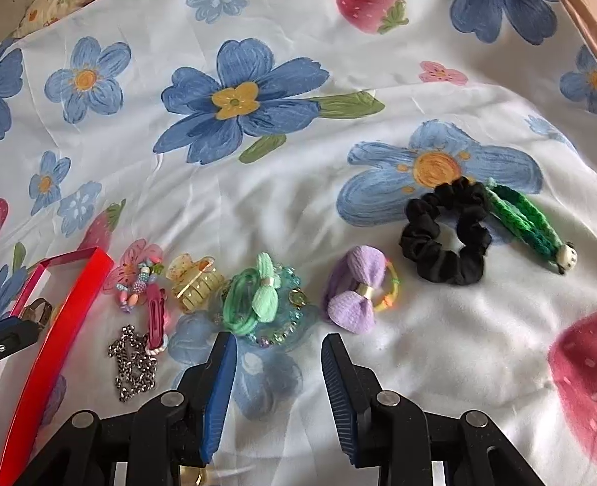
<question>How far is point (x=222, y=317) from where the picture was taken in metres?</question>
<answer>0.208</answer>
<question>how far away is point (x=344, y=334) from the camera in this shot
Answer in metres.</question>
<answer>0.174</answer>
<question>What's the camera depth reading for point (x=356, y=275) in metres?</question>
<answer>0.173</answer>
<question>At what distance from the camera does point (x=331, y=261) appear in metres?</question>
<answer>0.208</answer>
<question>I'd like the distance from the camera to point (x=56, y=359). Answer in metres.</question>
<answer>0.210</answer>
